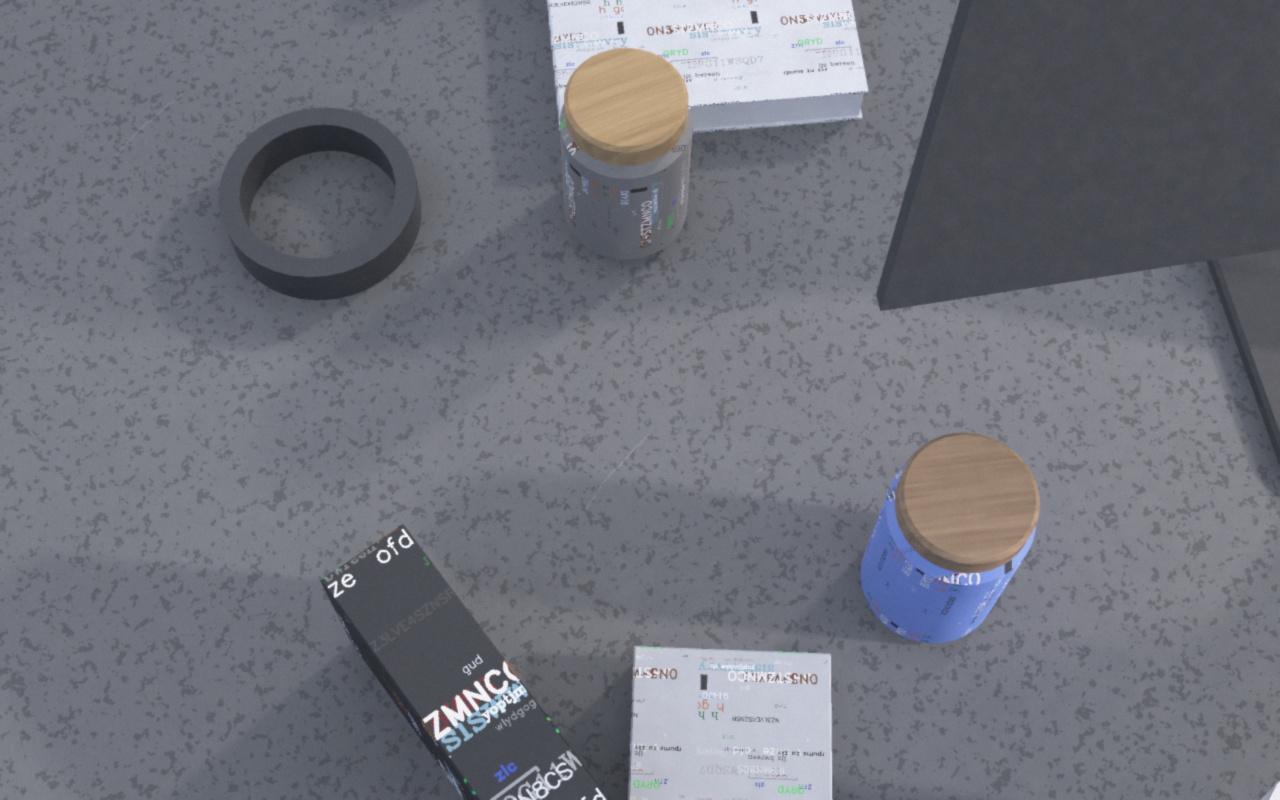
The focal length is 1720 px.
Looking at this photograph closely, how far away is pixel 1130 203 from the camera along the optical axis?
661 millimetres

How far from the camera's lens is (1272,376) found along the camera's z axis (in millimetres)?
819

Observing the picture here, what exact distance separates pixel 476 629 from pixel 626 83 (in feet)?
0.848

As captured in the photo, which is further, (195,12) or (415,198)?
(195,12)

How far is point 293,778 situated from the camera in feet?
2.448

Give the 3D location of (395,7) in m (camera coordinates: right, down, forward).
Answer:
(-0.130, -0.209, 0.916)

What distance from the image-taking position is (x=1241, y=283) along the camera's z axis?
0.840 m

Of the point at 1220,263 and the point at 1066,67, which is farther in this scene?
the point at 1220,263

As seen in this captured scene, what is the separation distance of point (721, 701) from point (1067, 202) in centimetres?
25.4

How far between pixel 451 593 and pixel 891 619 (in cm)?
20.0

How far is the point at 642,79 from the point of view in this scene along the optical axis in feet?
2.550

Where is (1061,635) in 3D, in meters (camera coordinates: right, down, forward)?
(0.190, 0.106, 0.776)

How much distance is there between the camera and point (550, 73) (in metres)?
0.899

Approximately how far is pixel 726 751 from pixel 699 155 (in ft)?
1.028

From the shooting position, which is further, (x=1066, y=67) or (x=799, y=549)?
(x=799, y=549)

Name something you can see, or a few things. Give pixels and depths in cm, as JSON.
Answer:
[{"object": "jar", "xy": [626, 153], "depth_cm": 76.4}]

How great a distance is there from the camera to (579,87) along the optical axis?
2.543 ft

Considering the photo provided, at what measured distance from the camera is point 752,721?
731mm
